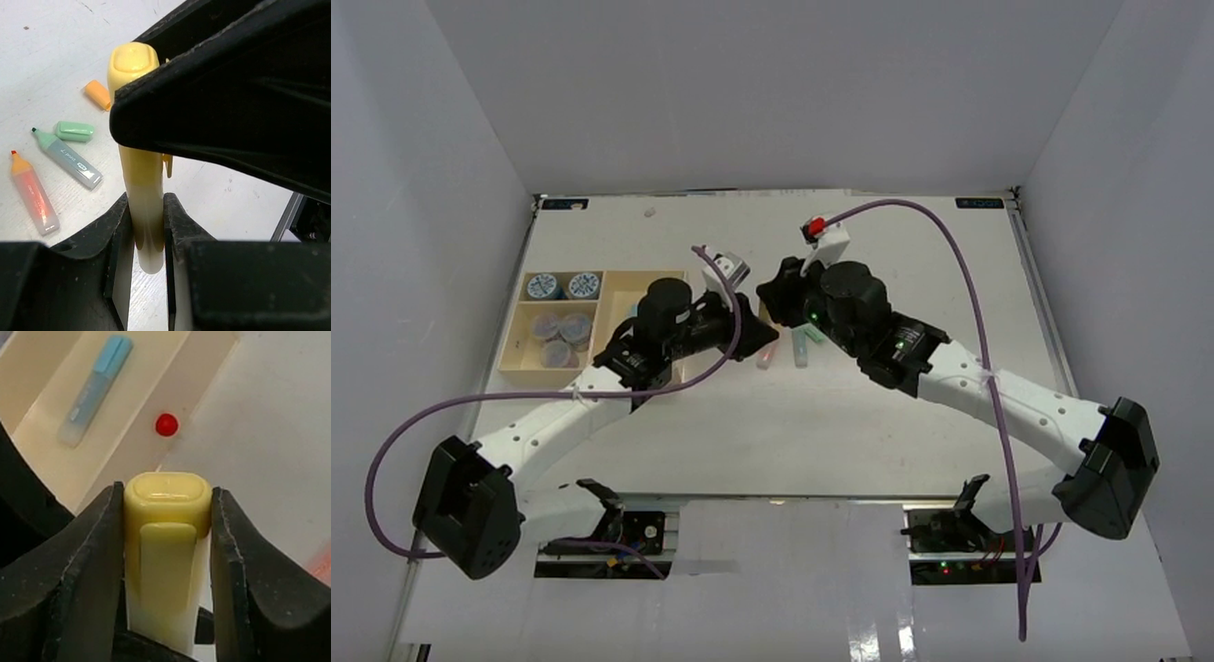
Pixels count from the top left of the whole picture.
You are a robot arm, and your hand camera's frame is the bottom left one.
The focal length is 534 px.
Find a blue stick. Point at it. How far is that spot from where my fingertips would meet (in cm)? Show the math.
Where the fingertips would meet: at (168, 502), depth ≈ 14.9 cm
Blue stick: at (97, 388), depth ≈ 50.3 cm
Forward = object depth - fingertip depth = 50.3 - 14.9 = 35.4 cm
Right of the fingertips ≈ -8.3 cm
Down from the fingertips ≈ -6.8 cm
Distance = sqrt(forward^2 + right^2 + down^2) = sqrt(35.4^2 + (-8.3)^2 + (-6.8)^2) = 37.0 cm
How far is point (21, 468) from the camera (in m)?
0.167
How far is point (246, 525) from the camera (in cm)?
11.4
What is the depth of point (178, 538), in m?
0.133
